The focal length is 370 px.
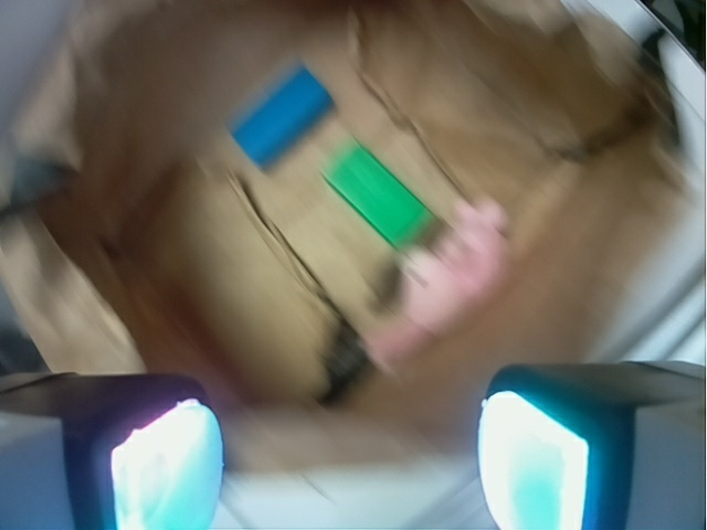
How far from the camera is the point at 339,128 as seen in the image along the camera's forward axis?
225 mm

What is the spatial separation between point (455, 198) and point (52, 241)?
20.1cm

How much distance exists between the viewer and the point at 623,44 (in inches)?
3.88

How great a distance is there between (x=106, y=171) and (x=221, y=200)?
0.07 meters

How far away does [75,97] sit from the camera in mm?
148

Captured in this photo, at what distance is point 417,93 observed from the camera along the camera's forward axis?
0.708ft

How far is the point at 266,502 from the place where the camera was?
23.1 centimetres

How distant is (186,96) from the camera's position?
223mm

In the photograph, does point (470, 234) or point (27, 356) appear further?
point (27, 356)

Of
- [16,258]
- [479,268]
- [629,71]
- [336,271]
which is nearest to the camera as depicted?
[629,71]

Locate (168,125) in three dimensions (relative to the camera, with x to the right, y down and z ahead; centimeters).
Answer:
(-10.6, -9.2, 22.5)

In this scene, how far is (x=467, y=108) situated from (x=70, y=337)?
0.762 ft

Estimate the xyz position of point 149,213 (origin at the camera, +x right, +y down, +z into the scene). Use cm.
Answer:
(-12.4, -3.8, 23.8)

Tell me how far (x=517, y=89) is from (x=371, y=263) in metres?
0.13

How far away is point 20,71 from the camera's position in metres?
0.24

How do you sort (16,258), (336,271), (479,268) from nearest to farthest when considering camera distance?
(16,258) → (479,268) → (336,271)

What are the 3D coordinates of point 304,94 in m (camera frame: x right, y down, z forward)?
(-0.019, -0.106, 0.216)

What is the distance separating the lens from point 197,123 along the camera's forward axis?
231 millimetres

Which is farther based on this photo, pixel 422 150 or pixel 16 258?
pixel 422 150

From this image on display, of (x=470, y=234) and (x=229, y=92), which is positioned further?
(x=229, y=92)

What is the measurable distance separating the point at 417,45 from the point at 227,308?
0.657 feet

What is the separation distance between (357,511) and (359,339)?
11.1cm

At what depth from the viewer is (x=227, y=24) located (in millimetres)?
211
